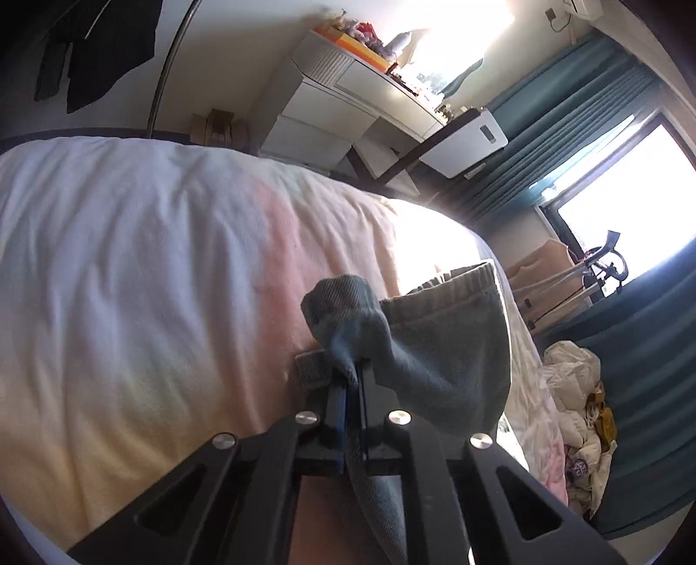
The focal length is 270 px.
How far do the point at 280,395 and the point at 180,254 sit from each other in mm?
104

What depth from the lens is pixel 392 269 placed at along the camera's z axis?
0.849ft

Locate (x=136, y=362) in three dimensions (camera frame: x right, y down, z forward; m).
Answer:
(-0.105, 0.033, 0.098)

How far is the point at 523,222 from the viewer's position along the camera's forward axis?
1263 mm

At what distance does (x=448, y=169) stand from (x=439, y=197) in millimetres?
582

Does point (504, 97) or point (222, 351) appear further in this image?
point (504, 97)

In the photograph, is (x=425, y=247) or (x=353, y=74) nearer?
(x=425, y=247)

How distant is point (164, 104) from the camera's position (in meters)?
0.703

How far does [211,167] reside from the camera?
0.184m

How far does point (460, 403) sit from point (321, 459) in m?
0.124

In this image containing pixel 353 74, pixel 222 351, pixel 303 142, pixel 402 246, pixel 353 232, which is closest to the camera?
pixel 222 351

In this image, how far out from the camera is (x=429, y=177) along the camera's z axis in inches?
56.25

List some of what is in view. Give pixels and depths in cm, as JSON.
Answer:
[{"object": "air purifier", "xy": [466, 139], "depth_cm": 79.5}, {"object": "white desk", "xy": [348, 96], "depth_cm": 72.8}]

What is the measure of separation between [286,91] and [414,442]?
3.336 feet

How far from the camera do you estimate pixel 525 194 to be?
1165 millimetres

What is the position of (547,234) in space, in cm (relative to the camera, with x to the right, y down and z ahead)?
(110.2, -33.6, 113.5)

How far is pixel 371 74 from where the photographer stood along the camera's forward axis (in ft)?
2.186

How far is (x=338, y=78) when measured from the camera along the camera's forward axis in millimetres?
657
